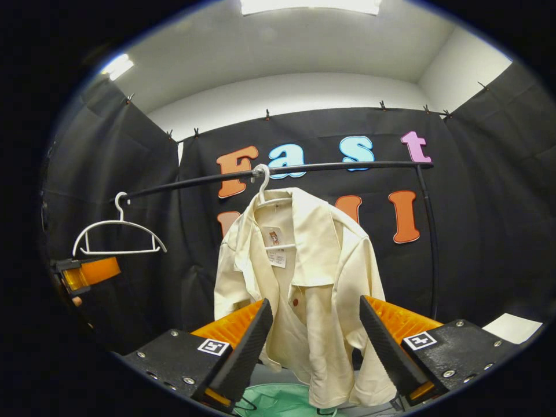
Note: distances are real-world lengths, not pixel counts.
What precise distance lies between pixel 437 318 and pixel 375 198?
1.022 m

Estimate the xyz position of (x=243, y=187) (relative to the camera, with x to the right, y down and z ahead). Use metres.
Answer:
(-0.216, -0.143, 1.123)

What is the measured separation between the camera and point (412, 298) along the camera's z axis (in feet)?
2.401

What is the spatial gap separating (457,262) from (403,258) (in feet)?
1.377

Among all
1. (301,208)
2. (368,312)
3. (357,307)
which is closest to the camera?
(368,312)

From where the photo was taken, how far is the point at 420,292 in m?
0.724

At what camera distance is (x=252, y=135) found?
119.6 centimetres

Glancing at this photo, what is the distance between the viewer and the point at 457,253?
0.682 meters

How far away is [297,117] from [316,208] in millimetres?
1126

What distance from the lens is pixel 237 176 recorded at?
17.14 inches

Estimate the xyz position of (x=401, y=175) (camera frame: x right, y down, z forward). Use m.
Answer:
(0.717, -0.234, 0.899)

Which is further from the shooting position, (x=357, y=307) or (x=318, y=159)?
(x=318, y=159)

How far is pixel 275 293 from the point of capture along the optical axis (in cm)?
38.3

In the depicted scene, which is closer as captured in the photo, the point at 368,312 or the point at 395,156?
the point at 368,312

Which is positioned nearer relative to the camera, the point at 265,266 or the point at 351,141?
the point at 265,266

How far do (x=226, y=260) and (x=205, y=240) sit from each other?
0.792 metres

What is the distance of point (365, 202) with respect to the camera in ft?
3.079

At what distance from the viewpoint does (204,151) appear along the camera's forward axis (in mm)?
1268

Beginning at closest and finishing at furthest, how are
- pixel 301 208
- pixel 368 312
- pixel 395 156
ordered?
pixel 368 312, pixel 301 208, pixel 395 156

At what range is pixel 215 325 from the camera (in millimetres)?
97

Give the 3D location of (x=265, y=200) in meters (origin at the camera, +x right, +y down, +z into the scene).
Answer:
(-0.029, -0.020, 0.419)

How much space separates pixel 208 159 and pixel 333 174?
88.6 cm

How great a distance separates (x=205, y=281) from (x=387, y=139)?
157.7 centimetres
